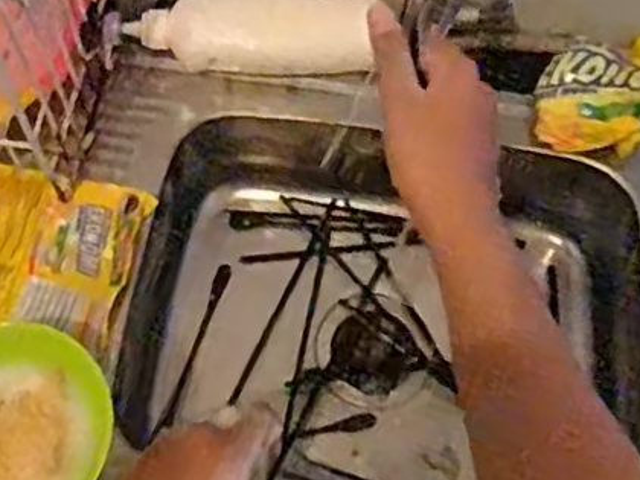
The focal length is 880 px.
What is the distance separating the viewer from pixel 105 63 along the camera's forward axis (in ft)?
2.588

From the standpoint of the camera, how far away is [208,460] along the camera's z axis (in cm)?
61.8

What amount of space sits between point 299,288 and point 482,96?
0.381m

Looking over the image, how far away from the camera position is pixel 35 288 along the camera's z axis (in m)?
0.713

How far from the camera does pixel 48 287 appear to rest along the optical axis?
715 mm

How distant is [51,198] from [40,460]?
21.9 cm

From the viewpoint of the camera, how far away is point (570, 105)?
77.9 cm

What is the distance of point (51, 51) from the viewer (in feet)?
2.268

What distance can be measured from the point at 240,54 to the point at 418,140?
0.299 m

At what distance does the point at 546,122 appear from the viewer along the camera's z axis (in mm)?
783

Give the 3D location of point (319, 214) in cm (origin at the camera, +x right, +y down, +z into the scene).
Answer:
(-0.3, -2.8, 90.2)

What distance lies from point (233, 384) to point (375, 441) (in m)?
0.138

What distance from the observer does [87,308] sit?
713mm

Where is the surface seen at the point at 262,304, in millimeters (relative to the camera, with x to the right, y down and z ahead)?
(-58, 60, 869)

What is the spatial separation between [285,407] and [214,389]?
68mm

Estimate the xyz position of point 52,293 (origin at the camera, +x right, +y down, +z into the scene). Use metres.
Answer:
(-0.219, 0.042, 0.714)

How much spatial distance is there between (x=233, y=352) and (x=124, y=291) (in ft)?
0.531

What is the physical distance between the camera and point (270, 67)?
79.9 cm
